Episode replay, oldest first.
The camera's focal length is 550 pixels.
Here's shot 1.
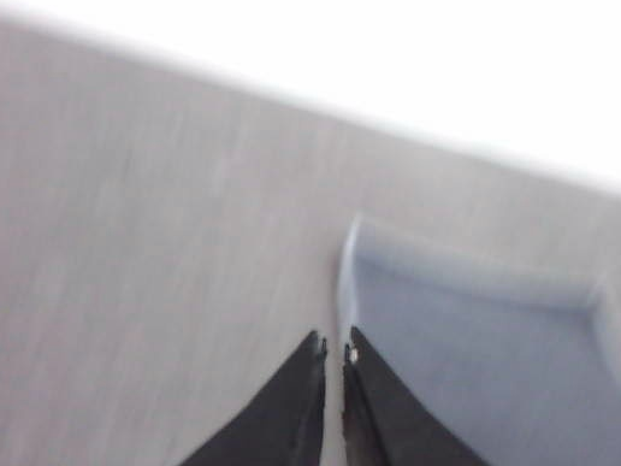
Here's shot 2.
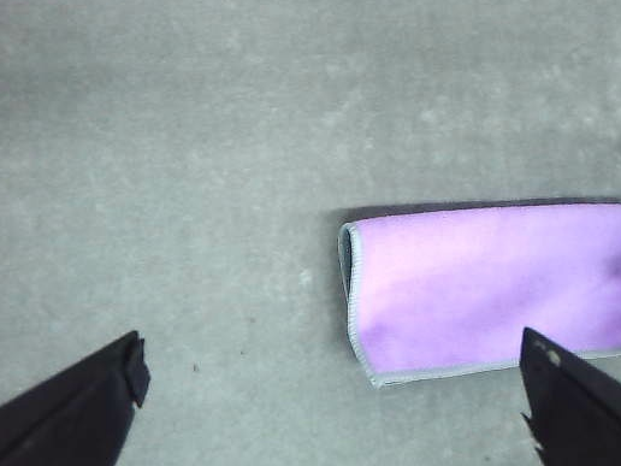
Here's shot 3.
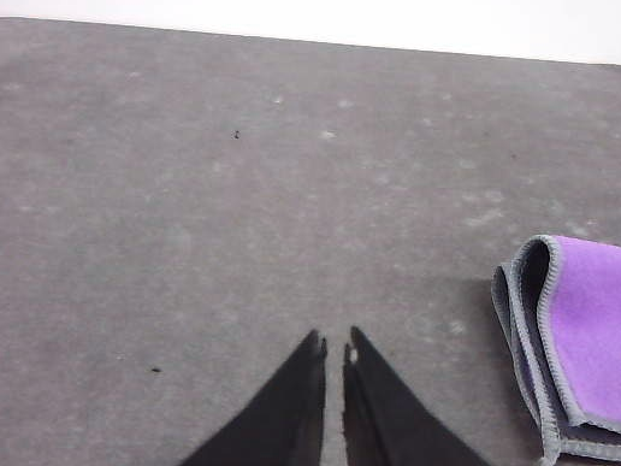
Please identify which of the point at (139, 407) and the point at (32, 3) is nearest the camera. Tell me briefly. The point at (139, 407).
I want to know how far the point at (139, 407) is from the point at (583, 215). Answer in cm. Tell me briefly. ~32.6 centimetres
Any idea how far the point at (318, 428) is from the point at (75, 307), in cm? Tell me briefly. About 22.2 centimetres apart.
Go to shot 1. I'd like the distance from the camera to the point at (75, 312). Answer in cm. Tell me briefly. About 31.8 centimetres.
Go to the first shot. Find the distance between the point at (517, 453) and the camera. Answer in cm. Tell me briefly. It's roughly 32.2 centimetres from the lens.
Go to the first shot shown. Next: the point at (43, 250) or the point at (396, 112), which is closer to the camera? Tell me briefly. The point at (43, 250) is closest.
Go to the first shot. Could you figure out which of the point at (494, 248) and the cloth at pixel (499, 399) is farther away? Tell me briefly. That would be the point at (494, 248).
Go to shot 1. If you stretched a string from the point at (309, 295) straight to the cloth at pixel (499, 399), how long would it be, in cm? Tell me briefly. The distance is about 14.4 centimetres.
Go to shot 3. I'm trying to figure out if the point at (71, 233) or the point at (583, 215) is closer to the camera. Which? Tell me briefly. Should be the point at (71, 233).
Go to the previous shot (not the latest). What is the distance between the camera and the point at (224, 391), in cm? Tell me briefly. It's roughly 34.0 centimetres from the lens.
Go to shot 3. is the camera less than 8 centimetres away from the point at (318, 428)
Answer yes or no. No
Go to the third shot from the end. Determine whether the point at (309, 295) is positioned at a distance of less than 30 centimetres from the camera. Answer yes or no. No
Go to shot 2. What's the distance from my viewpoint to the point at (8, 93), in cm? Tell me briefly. The depth is 30.9 centimetres.
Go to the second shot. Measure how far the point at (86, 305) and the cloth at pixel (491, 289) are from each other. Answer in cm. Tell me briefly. Around 26.4 centimetres, point to point.
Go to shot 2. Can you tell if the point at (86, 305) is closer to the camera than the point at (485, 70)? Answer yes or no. Yes
